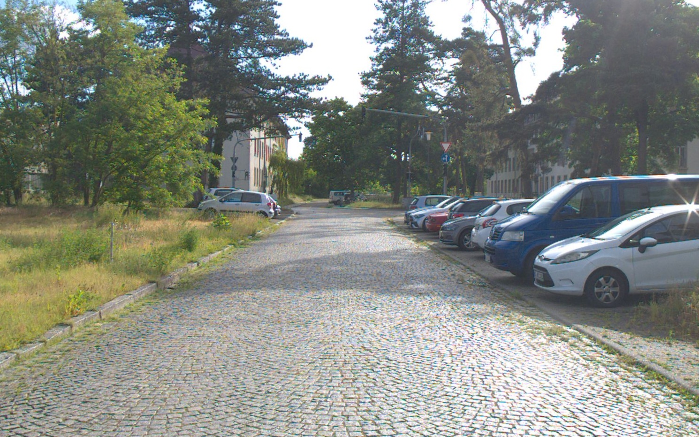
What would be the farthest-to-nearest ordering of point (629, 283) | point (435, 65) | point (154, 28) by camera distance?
point (435, 65) → point (154, 28) → point (629, 283)

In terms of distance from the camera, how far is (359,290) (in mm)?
12255

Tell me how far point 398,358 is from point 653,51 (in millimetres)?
35908

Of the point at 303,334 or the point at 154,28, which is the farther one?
the point at 154,28

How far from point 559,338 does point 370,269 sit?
22.3ft

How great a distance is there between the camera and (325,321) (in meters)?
9.18

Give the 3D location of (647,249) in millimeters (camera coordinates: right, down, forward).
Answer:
(4483, 448, 11552)

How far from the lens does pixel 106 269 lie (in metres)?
13.1

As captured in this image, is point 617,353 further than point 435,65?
No

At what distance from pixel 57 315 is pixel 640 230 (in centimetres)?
843

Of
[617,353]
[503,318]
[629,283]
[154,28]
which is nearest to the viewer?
[617,353]

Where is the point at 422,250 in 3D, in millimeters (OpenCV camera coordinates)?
(2107, 872, 21847)

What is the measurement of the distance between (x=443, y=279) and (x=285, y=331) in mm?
6595

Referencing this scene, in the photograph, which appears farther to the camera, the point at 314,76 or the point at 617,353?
the point at 314,76

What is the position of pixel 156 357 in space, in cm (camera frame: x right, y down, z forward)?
(-179, 123, 704)

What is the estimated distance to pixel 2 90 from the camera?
33407mm

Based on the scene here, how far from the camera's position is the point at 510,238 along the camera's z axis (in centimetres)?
1438

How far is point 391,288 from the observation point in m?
12.6

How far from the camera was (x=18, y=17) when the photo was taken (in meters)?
33.2

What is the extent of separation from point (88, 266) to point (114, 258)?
1.21 metres

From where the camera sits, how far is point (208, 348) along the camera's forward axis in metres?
7.37

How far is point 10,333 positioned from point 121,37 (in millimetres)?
29097

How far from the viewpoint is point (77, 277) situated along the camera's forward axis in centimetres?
1195
